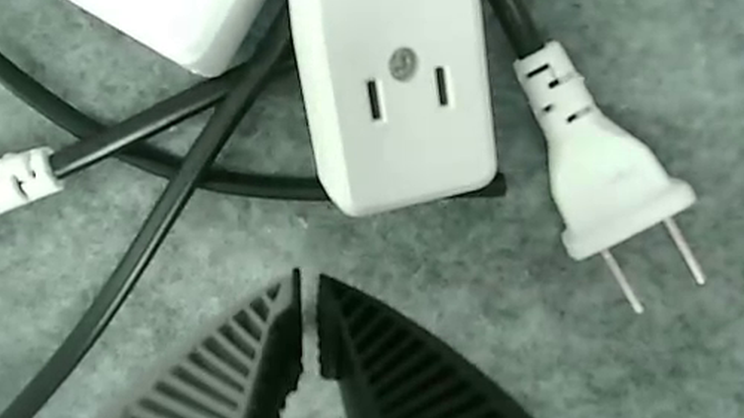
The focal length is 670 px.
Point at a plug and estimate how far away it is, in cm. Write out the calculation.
Position in the image: (613, 191)
Opposite edges: (563, 216), (643, 142)
Size in pixels = sqrt((643 - 563)**2 + (216 - 142)**2) = 109 px
True size ~ 1.9 cm
Distance from the camera = focal length * true size / size in pixels = 670 * 1.9 / 109 = 11.7 cm
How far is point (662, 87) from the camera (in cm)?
13.1
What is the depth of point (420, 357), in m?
0.101
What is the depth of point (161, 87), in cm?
14.0
